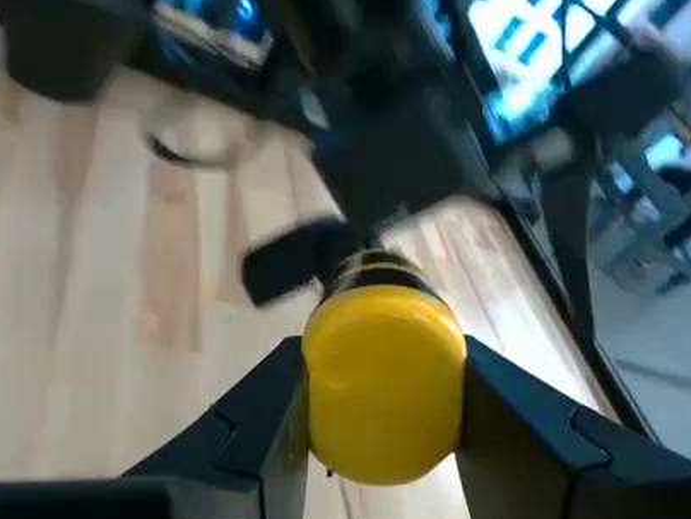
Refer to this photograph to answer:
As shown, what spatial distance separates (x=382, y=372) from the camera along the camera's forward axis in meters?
0.095

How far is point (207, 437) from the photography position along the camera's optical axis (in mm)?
67

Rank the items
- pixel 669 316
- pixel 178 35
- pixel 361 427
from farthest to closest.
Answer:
pixel 669 316 > pixel 178 35 > pixel 361 427

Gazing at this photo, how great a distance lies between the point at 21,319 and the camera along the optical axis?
12.24 inches

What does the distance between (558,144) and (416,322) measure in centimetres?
15.2

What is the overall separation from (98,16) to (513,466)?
44.0 centimetres

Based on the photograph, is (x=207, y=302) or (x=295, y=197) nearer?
(x=207, y=302)

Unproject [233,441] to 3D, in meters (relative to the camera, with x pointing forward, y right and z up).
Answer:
(0.066, -0.013, -0.022)

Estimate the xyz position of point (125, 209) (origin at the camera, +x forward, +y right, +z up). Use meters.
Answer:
(0.414, -0.163, 0.037)

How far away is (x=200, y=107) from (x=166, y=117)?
0.054 metres

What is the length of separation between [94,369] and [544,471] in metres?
0.297

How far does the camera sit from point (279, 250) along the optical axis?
0.796ft

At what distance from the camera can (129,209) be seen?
41.6cm

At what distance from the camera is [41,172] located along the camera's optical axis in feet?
1.296

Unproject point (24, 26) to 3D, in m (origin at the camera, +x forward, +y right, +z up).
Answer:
(0.418, -0.241, 0.175)

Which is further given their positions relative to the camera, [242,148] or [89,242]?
[242,148]

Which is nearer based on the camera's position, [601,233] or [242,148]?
[242,148]

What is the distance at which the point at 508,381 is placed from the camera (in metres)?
0.088

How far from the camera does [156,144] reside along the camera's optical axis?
49.0cm

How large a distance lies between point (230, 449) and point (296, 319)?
0.368 m

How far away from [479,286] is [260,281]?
41.8 cm

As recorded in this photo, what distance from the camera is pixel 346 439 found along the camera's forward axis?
96 mm

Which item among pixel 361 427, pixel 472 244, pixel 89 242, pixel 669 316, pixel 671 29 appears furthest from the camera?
pixel 671 29
